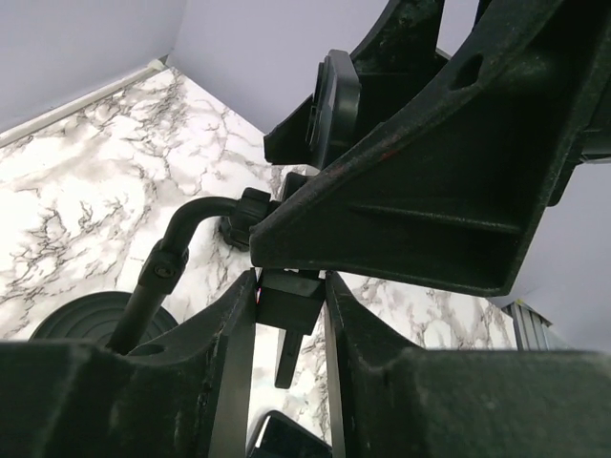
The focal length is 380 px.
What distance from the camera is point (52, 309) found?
28.2 cm

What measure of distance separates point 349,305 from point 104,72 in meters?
0.478

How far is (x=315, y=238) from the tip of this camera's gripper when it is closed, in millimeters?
38

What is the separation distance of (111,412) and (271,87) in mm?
594

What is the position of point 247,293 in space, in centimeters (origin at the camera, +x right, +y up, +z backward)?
(-1.9, -1.9, -12.1)

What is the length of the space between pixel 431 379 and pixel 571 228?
0.694 m

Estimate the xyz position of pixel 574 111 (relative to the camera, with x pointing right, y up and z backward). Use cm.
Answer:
(5.8, 2.7, -8.0)

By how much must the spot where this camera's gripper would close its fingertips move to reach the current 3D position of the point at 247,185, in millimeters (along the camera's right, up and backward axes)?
(-72, 81, -339)

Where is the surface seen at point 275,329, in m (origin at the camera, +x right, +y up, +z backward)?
(-0.008, -0.023, -0.088)

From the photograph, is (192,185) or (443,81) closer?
(443,81)

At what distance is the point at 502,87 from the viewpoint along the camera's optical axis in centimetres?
8.3

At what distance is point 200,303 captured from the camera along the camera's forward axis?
0.353 meters

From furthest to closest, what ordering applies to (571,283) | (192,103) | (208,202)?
(571,283) → (192,103) → (208,202)

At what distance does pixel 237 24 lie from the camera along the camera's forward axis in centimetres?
53.1

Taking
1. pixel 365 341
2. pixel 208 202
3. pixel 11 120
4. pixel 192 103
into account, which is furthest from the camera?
pixel 192 103

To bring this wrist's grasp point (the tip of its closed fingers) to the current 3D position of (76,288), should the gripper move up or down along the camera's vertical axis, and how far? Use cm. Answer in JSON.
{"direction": "down", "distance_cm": 2.6}

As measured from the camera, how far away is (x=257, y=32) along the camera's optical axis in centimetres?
53.1

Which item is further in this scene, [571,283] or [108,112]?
[571,283]

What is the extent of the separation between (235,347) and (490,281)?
78 millimetres

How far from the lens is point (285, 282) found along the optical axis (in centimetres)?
12.8

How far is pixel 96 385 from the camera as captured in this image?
0.109 feet

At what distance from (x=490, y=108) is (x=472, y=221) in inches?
1.17

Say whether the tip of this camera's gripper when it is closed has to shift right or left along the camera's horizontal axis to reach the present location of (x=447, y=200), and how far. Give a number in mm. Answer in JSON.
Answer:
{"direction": "right", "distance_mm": 46}

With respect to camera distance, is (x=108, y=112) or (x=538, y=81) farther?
(x=108, y=112)

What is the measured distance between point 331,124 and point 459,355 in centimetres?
8.3

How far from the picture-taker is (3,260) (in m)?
0.283

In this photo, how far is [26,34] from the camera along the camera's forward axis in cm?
31.2
